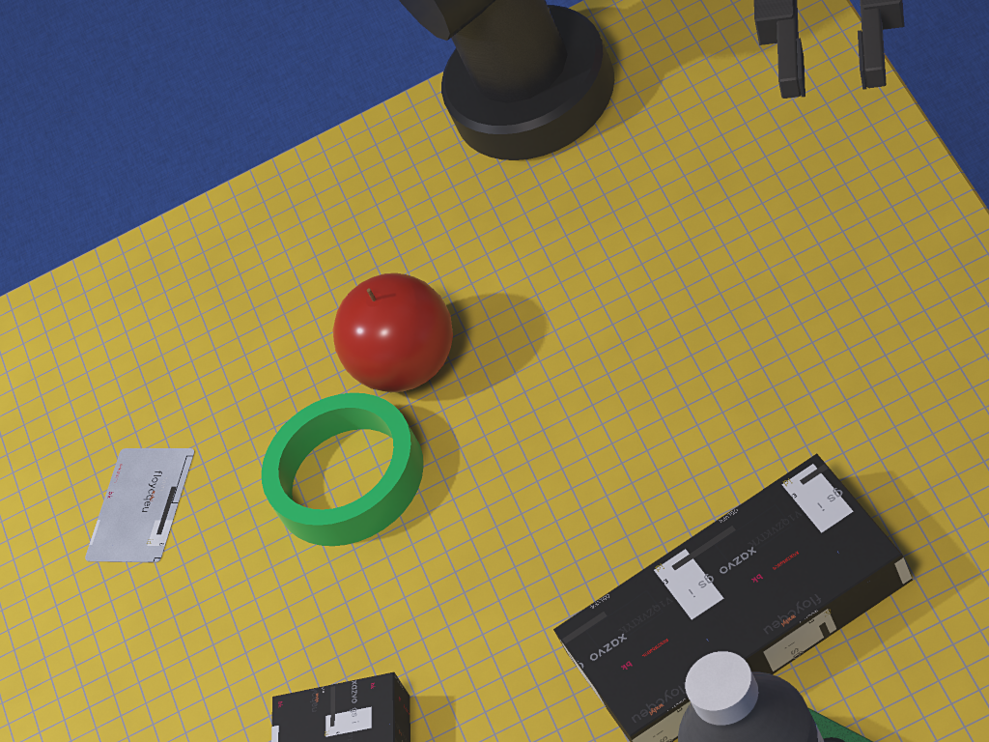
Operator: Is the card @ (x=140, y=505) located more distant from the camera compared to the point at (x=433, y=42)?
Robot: No
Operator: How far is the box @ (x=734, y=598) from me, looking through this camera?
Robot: 1.80 meters
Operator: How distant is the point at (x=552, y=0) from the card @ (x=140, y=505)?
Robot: 1.62 meters
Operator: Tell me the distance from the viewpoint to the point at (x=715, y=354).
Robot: 1.95 meters
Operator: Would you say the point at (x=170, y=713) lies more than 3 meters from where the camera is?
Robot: No
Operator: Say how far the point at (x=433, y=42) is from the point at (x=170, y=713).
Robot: 1.74 meters
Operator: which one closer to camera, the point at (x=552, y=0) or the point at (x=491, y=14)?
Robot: The point at (x=491, y=14)
